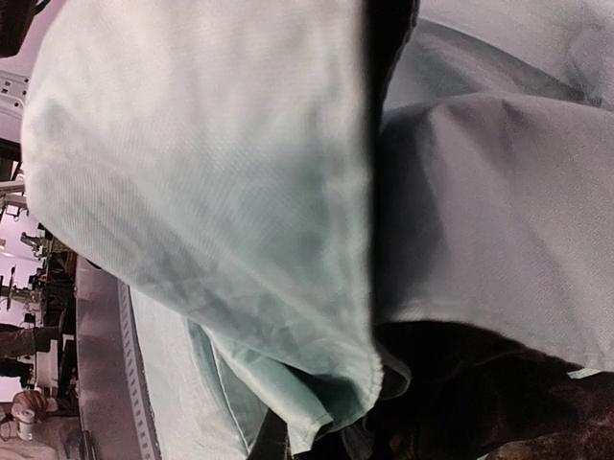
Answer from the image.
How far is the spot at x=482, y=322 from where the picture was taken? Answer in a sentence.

The spot at x=482, y=322 is at a depth of 6.8 centimetres.

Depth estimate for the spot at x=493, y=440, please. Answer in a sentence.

The depth of the spot at x=493, y=440 is 7.0 centimetres.

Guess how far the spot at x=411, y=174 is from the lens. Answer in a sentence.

The distance from the camera to the spot at x=411, y=174 is 7.5 centimetres.

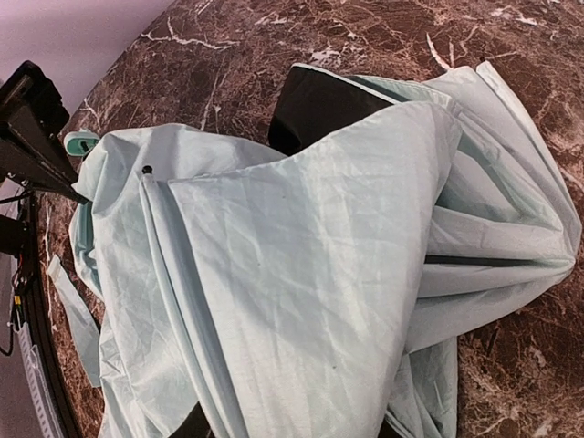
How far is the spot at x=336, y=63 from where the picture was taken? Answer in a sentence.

The spot at x=336, y=63 is at a depth of 24.3 centimetres.

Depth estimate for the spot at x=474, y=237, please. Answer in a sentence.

The depth of the spot at x=474, y=237 is 13.1 centimetres.

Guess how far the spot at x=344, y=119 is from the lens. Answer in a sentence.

The distance from the camera to the spot at x=344, y=119 is 12.8 centimetres.

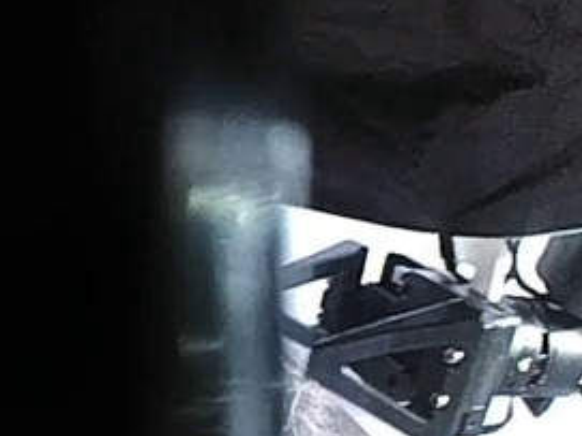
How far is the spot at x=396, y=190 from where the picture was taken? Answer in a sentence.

The spot at x=396, y=190 is at a depth of 31.1 centimetres.

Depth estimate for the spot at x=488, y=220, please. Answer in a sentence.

The depth of the spot at x=488, y=220 is 31.7 centimetres.

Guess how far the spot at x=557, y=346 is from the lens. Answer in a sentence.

The distance from the camera to the spot at x=557, y=346 is 38.4 centimetres.

